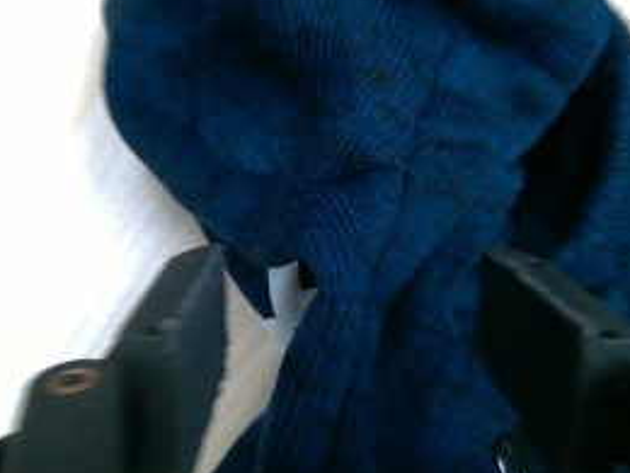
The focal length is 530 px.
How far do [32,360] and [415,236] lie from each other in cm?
11.7

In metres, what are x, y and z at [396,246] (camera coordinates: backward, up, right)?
(-0.133, -0.002, 0.020)

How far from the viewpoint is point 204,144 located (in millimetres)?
148

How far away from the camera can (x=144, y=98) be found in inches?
5.81

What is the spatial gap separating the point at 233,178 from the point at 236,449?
7.6 cm

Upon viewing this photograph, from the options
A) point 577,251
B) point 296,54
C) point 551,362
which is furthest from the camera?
point 577,251

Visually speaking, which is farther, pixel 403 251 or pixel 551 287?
pixel 403 251

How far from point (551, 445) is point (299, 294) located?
76 millimetres

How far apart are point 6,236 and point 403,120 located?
0.413 feet

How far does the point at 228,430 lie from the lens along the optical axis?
15.5cm

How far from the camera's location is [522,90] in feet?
0.520

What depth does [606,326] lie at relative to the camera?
7.4cm

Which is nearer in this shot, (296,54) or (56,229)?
(296,54)

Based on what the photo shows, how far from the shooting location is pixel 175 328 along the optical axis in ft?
0.244

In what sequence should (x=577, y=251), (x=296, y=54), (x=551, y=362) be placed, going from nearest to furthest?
(x=551, y=362) < (x=296, y=54) < (x=577, y=251)

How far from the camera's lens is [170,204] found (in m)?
0.171

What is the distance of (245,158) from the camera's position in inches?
5.73

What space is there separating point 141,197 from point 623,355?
143 mm

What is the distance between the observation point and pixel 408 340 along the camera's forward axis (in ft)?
0.464

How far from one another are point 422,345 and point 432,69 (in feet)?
0.250

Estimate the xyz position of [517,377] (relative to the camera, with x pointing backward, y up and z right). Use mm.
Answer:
(-89, -24, 34)

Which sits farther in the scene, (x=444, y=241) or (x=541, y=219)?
(x=541, y=219)

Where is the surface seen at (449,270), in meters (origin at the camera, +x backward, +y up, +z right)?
(-0.150, -0.010, 0.038)
